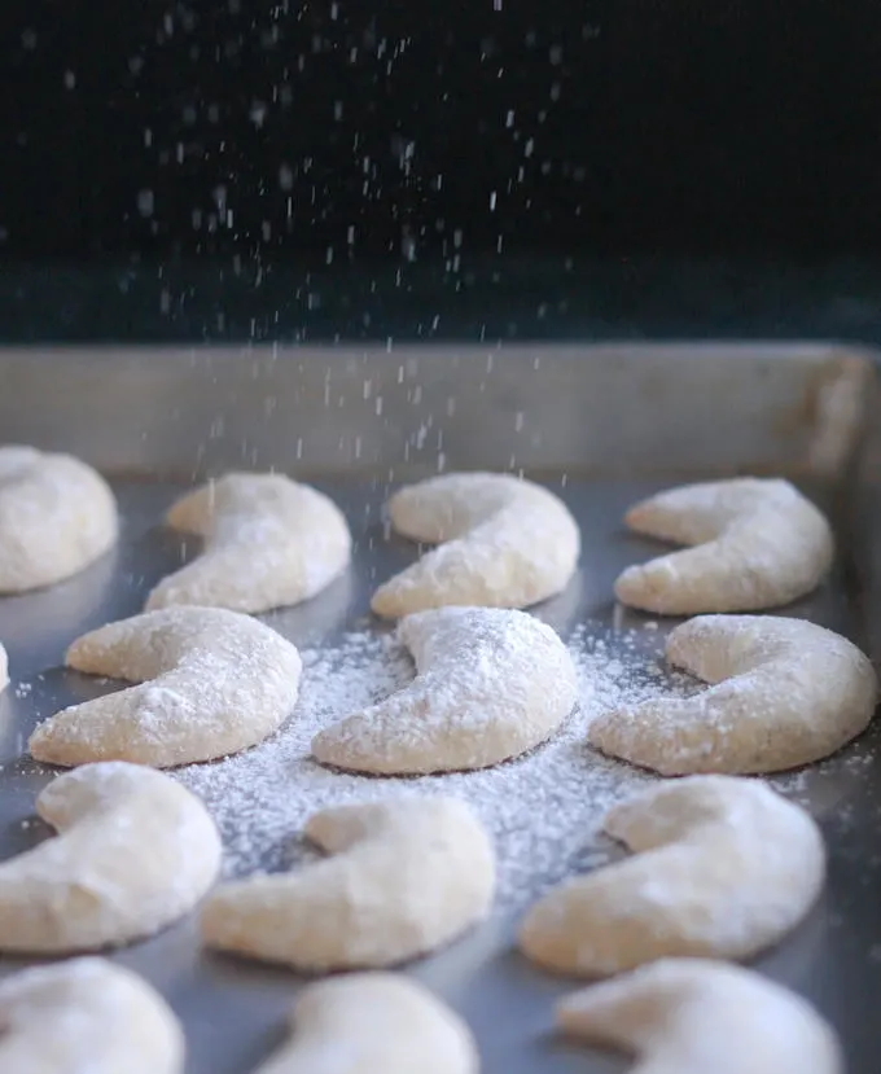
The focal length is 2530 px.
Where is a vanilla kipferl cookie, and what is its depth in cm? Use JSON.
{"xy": [686, 880], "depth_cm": 47.5}
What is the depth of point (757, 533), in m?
0.627
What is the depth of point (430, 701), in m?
0.546
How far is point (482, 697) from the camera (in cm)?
54.6
